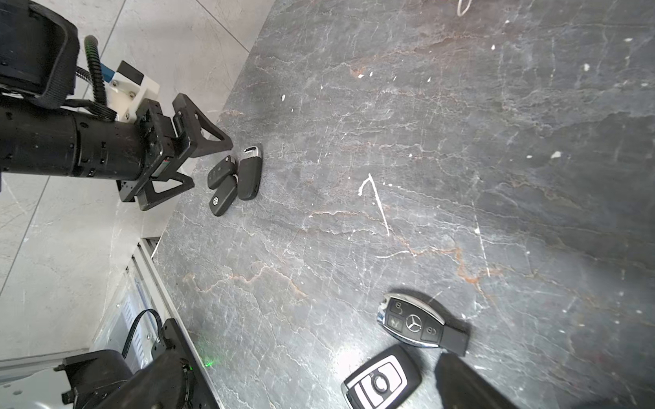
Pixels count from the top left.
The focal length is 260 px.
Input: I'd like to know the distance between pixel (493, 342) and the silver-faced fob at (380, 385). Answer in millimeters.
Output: Just about 97mm.
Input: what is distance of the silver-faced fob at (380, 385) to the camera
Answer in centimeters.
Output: I'd say 22.9cm.
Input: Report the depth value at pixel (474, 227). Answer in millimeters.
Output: Close to 237mm.
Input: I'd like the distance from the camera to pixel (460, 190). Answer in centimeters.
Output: 25.0cm.
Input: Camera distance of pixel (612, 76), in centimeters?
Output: Around 21.6cm.
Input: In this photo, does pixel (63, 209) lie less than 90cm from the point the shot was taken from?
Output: Yes
